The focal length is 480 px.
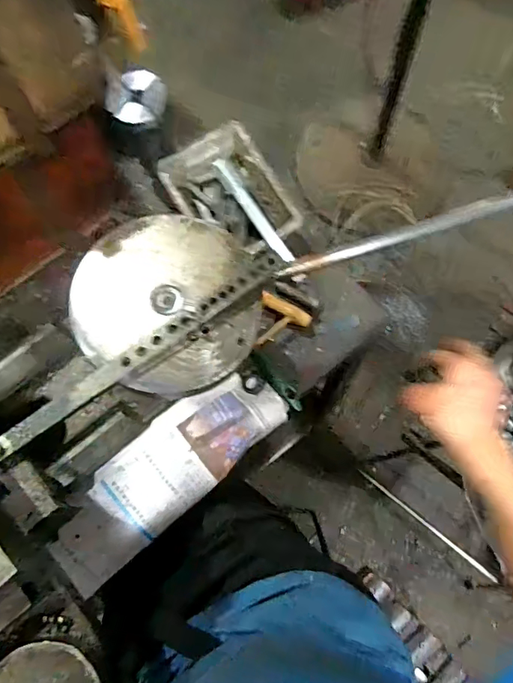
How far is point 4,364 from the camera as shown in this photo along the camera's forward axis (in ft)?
1.644

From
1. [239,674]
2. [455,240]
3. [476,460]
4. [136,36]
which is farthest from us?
[455,240]

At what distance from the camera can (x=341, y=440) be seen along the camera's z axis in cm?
126.3

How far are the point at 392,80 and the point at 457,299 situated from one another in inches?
25.37

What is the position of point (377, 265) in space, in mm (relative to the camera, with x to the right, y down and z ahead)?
(350, -204, 1443)

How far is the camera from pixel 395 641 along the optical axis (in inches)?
19.55

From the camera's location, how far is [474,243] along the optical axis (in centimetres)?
154.2

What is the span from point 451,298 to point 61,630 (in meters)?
1.499

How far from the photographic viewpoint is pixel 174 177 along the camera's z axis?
26.71 inches

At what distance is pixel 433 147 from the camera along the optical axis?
4.889 ft

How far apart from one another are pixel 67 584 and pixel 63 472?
10.6 cm

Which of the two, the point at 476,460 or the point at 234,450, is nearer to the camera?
the point at 476,460

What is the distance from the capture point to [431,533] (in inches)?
46.25

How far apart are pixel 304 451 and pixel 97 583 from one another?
803mm

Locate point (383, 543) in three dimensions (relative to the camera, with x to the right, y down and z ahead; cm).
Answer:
(33.5, 53.1, 118.3)

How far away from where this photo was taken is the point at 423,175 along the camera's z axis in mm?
1557

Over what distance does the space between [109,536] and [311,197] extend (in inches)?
47.88

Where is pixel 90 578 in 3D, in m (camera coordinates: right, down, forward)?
(-0.195, 0.277, 0.522)

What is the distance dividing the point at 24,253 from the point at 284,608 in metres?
0.572

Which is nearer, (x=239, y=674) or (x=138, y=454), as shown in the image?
(x=239, y=674)

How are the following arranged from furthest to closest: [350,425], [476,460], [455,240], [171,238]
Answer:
[455,240]
[350,425]
[171,238]
[476,460]

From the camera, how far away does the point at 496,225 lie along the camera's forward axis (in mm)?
1513

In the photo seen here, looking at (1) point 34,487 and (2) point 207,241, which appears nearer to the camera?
(1) point 34,487
